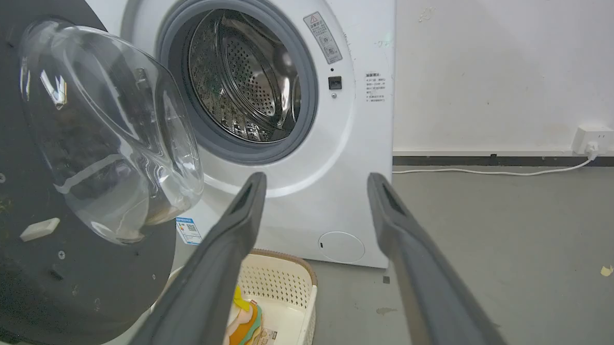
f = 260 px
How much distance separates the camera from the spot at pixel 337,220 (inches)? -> approx. 22.8 inches
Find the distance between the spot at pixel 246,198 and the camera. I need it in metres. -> approx. 0.098 metres
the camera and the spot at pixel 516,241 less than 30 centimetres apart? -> no
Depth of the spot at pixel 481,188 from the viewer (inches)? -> approx. 34.3 inches
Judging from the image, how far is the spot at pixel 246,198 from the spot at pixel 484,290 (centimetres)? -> approx. 69.9 centimetres
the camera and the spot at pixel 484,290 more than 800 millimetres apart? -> no
